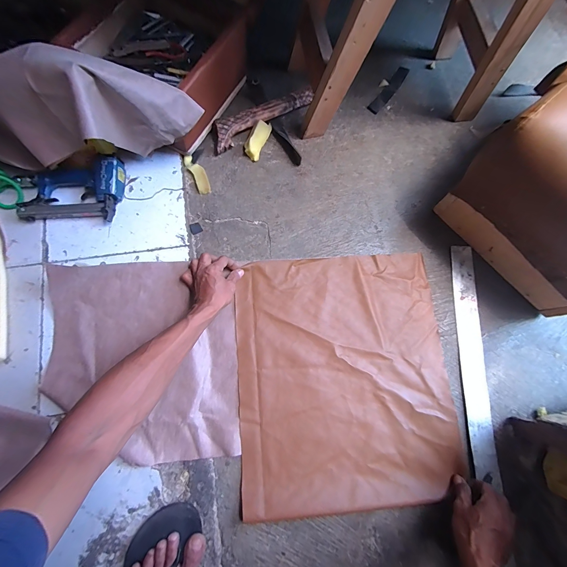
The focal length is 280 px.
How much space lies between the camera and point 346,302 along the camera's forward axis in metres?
0.589

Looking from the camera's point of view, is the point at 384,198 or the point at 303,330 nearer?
the point at 303,330

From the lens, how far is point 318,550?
18.81 inches

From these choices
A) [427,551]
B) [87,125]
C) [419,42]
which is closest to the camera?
[87,125]

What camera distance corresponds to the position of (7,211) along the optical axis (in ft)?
1.876

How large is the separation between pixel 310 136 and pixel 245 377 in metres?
0.577

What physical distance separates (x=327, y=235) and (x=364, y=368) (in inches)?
11.66

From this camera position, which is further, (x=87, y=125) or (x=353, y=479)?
(x=353, y=479)

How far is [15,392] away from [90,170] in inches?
18.05

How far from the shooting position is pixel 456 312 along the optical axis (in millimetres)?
596

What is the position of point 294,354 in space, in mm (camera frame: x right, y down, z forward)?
(22, 145, 557)

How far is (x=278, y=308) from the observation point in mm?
577

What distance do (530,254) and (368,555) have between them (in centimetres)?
63.0

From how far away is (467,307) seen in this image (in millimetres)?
595

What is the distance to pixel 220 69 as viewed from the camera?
0.588 m

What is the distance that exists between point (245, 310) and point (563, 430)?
0.578 metres

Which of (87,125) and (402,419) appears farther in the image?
(402,419)

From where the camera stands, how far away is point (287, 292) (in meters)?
0.588

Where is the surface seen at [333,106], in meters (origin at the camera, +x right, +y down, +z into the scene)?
(0.108, -0.385, 0.600)

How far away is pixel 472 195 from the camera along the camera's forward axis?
53.9cm

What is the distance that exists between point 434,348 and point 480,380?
0.111 metres

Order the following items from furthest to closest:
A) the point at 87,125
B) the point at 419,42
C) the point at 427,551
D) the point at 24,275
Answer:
the point at 419,42 > the point at 24,275 > the point at 427,551 > the point at 87,125

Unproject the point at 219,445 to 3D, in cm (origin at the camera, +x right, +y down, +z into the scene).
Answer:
(-11.9, 30.1, 51.1)
